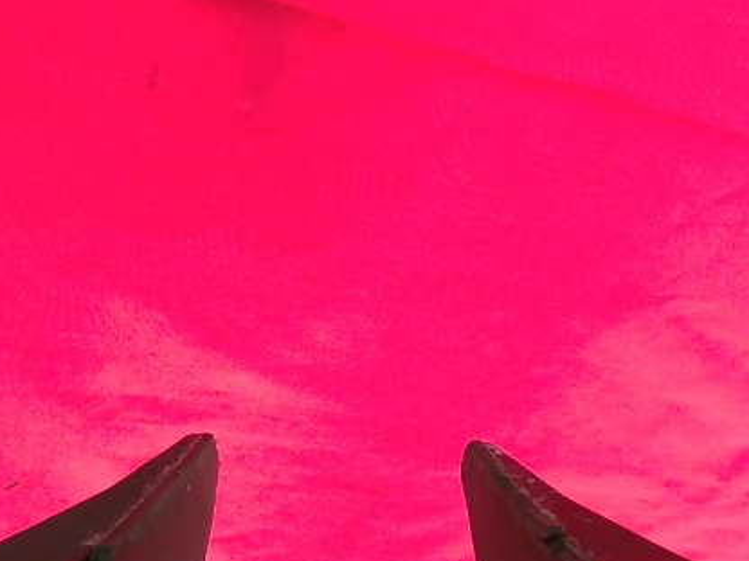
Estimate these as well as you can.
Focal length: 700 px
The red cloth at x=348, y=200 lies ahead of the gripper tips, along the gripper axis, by eight centimetres.
